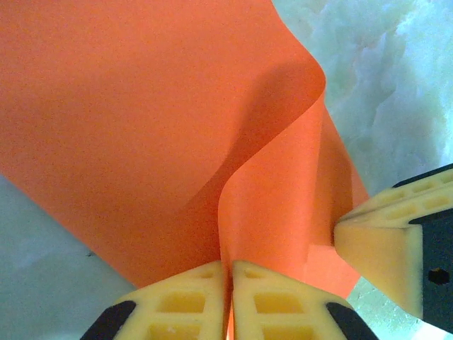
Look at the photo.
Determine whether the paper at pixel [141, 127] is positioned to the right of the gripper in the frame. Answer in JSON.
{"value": false}
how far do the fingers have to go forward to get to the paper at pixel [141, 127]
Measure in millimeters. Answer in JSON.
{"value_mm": 7}
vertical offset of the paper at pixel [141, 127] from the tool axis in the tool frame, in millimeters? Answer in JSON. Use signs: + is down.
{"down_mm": -44}
